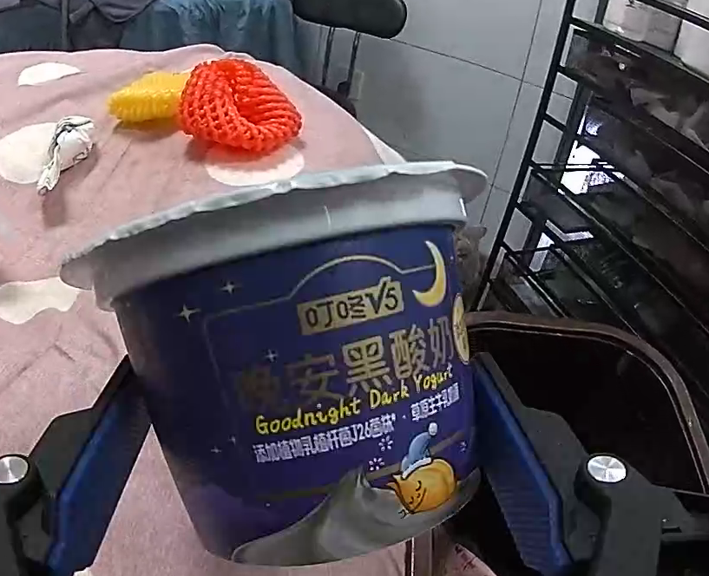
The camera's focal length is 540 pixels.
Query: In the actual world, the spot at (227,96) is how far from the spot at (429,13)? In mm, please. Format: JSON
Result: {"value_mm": 1081}
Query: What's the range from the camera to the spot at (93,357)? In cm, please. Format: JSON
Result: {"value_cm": 20.5}
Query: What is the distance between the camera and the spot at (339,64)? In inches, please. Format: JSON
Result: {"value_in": 53.2}
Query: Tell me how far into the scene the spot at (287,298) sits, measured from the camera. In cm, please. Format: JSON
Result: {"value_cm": 7.8}
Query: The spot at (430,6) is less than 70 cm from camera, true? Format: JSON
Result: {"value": false}
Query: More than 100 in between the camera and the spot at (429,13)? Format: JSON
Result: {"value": false}
